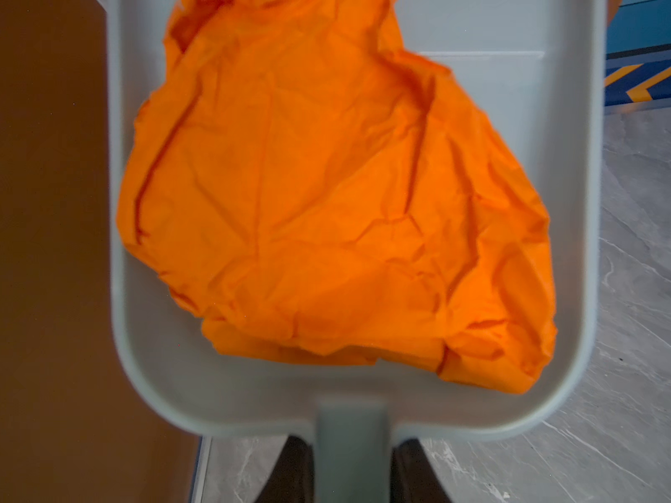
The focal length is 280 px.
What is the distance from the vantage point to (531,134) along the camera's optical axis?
0.291ft

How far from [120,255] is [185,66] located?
0.179 ft

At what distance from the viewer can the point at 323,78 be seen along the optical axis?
0.082 meters

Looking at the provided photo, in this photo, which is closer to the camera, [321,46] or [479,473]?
[321,46]

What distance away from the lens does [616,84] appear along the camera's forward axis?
433mm

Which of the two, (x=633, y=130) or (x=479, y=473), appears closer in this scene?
(x=479, y=473)

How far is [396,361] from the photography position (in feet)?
0.265

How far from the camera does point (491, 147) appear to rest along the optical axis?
76 millimetres

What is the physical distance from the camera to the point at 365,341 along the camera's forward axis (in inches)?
3.04

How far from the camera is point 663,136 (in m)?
0.405

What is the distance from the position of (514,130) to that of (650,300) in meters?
0.444

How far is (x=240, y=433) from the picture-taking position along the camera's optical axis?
0.090 m

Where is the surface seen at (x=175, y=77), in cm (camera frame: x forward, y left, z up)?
(8.2, 4.5, 4.6)

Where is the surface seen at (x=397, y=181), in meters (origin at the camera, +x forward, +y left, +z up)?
(0.080, -0.018, 0.019)

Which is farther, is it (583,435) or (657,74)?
(657,74)

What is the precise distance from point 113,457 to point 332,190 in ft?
1.418

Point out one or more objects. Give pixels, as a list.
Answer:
- dustpan (220, 382)

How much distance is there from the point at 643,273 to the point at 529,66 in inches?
17.73
